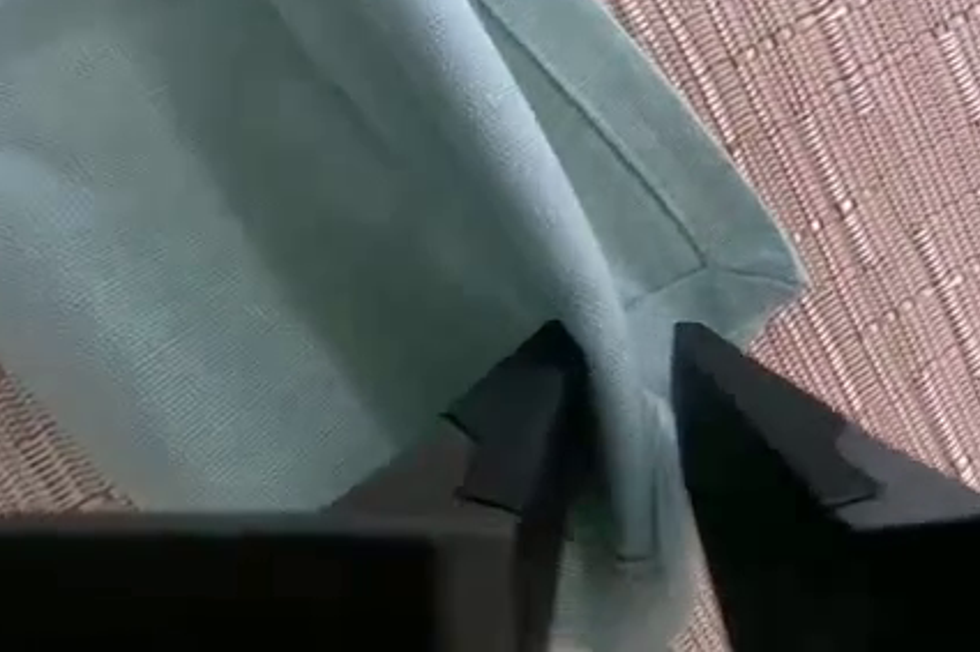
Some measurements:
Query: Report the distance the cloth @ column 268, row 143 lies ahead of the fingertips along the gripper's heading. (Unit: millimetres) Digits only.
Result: 13
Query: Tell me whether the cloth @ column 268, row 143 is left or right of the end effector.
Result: left
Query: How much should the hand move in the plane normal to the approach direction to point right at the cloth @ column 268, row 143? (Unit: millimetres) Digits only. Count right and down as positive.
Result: -56, -30
